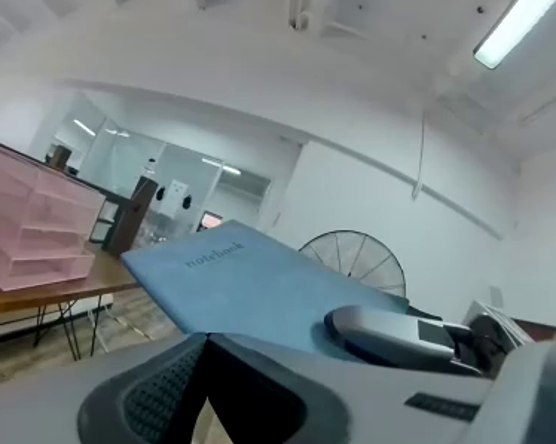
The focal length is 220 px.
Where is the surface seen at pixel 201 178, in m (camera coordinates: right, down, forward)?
(-1.309, -0.770, 3.729)

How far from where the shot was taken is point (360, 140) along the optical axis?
1935mm

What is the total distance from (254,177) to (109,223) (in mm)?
2871

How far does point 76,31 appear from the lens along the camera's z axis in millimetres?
1791

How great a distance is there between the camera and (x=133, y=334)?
1417mm

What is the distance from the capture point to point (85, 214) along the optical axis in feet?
1.53

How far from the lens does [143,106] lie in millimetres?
3156

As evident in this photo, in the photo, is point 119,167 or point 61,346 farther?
point 119,167

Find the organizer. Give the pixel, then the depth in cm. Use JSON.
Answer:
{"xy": [27, 233], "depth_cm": 27.9}

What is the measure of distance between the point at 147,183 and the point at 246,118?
1.11 metres

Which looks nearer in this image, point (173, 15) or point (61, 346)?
point (61, 346)

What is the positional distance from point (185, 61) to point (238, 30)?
0.71 meters

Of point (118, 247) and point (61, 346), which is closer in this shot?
point (61, 346)

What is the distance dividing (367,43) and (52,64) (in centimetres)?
409.5

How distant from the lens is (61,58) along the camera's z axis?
174.6 centimetres

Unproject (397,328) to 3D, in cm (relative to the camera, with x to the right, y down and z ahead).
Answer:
(7.0, 5.9, 12.1)

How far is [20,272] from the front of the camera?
27.4 centimetres

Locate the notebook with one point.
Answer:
(243, 282)

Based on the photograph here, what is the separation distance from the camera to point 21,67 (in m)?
1.64
